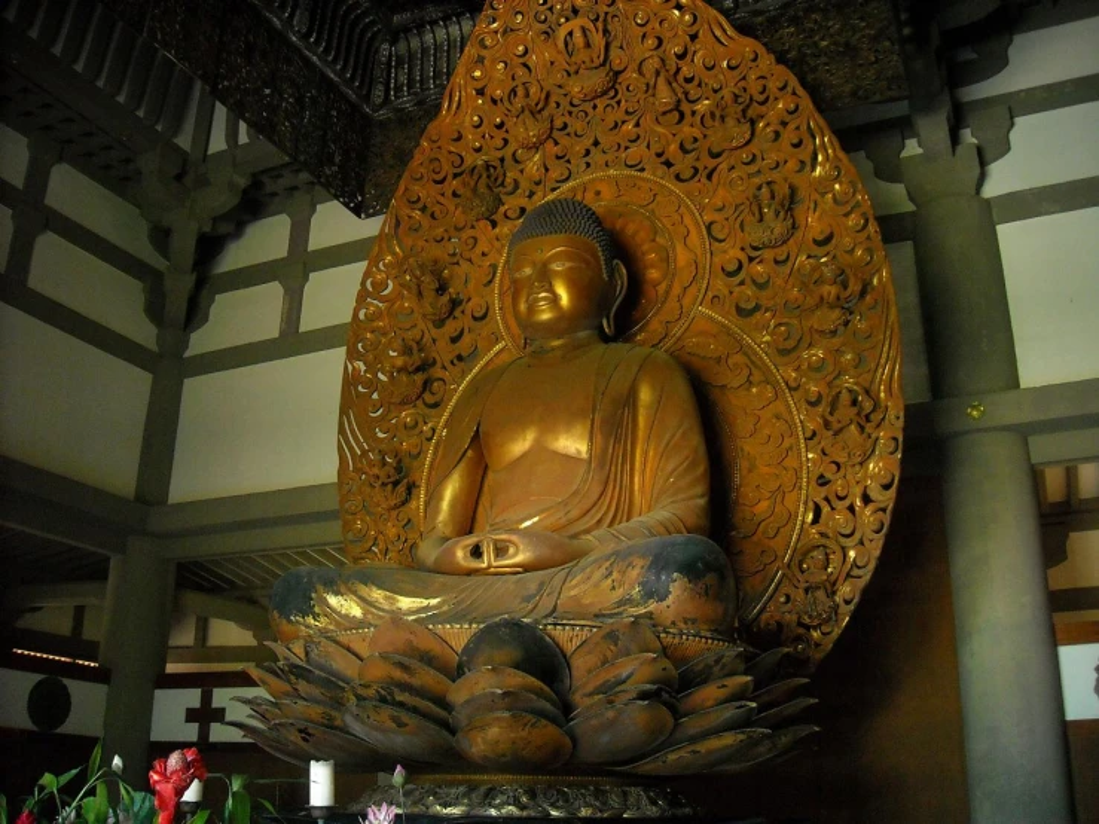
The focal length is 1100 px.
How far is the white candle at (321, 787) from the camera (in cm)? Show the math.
Opposite edges: (321, 760), (321, 808)
True size ~ 7.1 cm
Apparent size = 808 - 760 = 48 px
Distance = focal length * true size / apparent size = 1100 * 7.1 / 48 = 162.7 cm
